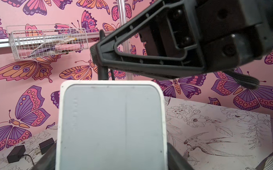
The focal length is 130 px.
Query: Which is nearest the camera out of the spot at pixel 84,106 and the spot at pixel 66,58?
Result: The spot at pixel 84,106 is closer.
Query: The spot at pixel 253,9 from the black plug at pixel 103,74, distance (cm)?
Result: ~10 centimetres
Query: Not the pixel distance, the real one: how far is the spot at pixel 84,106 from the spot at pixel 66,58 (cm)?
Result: About 67 centimetres, straight-line.
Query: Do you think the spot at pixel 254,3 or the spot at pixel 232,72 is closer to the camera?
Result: It looks like the spot at pixel 254,3 is nearer.
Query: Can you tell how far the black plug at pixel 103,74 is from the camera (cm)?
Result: The camera is 10 centimetres from the black plug at pixel 103,74.
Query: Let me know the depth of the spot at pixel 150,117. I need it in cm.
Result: 9 centimetres from the camera.
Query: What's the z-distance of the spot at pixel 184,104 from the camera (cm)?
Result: I'd say 73 centimetres.
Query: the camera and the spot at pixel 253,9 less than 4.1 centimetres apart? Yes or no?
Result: No
